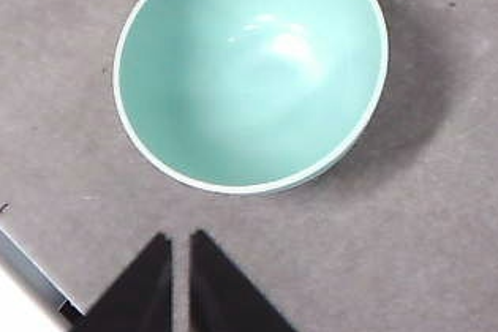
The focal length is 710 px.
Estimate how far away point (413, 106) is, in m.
0.332
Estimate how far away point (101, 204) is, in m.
0.362
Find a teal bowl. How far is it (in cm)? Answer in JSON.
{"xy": [253, 51], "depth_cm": 36.1}
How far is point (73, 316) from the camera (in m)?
0.352
